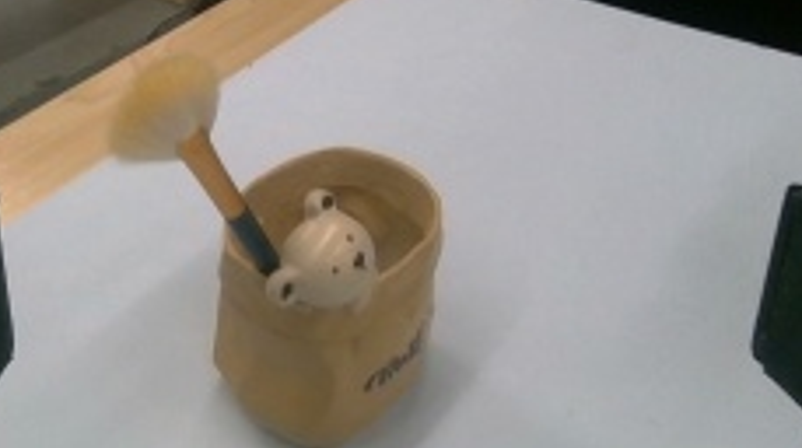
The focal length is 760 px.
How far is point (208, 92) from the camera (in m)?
0.18
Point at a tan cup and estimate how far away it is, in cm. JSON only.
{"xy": [320, 365], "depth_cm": 24.6}
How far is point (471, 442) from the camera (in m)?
0.28
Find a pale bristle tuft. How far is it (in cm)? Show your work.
Location: (169, 103)
Opposite edges: (117, 108), (215, 108)
Span in pixels = 215 - 117 = 98 px
True span ~ 2.3 cm
Distance = focal length * true span / span in pixels = 760 * 2.3 / 98 = 17.8 cm
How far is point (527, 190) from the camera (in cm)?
38.0
